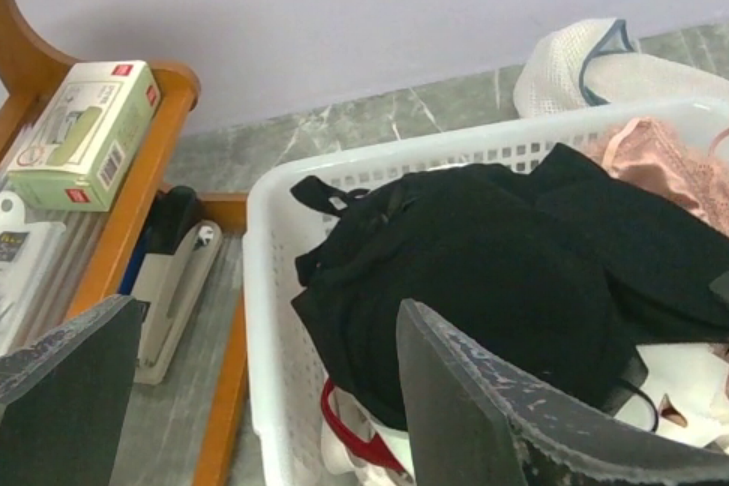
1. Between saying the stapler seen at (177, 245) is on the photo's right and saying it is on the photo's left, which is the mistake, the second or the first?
The first.
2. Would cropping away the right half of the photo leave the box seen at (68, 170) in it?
Yes.
